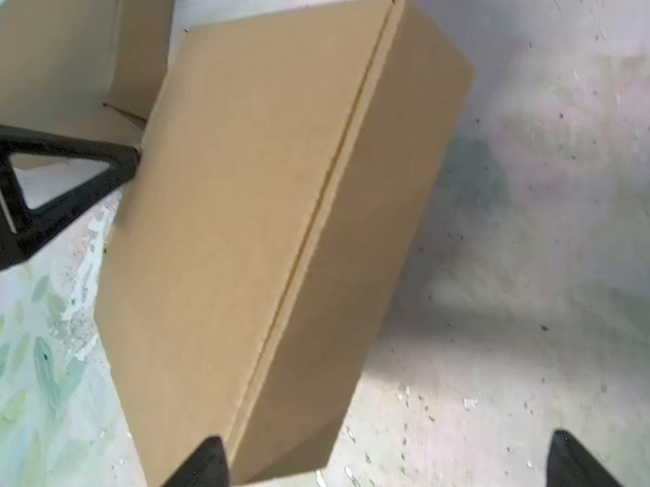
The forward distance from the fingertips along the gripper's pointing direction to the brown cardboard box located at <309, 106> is 80mm.
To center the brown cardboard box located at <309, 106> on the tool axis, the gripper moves 22mm left and 53mm up.
